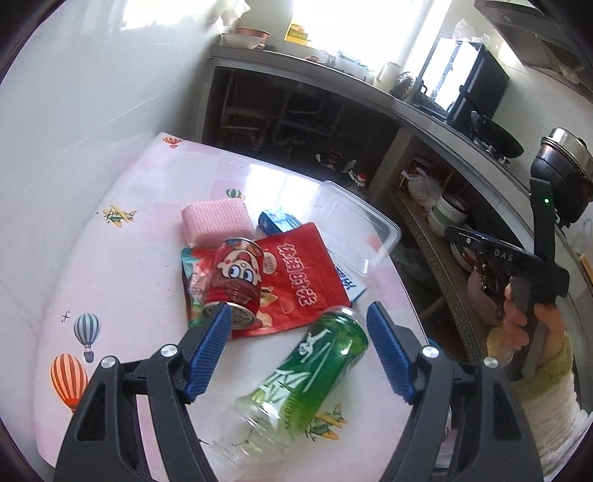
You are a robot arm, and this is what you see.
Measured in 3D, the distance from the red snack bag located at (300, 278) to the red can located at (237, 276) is 10.5 cm.
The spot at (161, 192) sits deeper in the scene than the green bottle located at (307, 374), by 19.1 cm.
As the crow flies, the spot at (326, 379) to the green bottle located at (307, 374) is 2.2 cm.
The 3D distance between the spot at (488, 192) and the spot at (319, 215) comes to 56.3 cm.
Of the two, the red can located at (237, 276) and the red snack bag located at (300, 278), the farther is the red snack bag.
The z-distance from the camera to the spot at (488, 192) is 50.7 cm.
